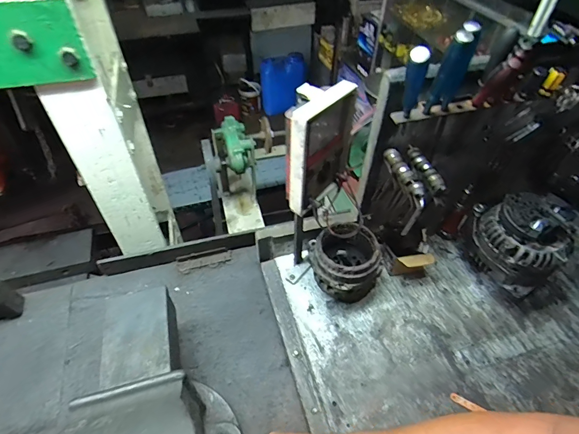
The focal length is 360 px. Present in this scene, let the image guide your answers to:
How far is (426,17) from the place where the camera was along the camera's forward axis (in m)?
1.086

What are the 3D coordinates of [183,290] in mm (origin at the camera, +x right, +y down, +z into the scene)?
(-234, 161, 786)

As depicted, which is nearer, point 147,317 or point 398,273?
point 147,317

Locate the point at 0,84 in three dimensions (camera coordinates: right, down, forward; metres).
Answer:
(-0.459, -0.211, 0.568)

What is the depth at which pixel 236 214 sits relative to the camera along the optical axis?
1.036 meters

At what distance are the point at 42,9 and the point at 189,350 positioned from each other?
61.2 centimetres

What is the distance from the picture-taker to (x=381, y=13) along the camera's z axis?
1240mm

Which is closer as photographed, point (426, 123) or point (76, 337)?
point (426, 123)

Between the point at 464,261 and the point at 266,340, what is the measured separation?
475 mm

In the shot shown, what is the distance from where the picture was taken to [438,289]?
756mm

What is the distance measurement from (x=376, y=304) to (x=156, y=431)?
1.551 feet

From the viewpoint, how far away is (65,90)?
24.13 inches

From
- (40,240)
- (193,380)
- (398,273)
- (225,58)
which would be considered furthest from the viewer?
(225,58)

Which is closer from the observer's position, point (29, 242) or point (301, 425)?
point (301, 425)

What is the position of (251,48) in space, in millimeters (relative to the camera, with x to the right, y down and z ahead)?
(-289, -1263, 2683)

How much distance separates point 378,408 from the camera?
59.9cm

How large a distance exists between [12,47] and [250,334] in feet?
2.054

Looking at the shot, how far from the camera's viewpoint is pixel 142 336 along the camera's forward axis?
0.557m

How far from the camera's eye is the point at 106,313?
58.2cm

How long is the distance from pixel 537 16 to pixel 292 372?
73.4 centimetres

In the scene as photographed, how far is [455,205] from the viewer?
0.782 meters

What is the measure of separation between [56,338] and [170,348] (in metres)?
0.323

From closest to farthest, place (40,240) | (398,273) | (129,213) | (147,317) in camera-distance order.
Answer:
(147,317) → (398,273) → (129,213) → (40,240)
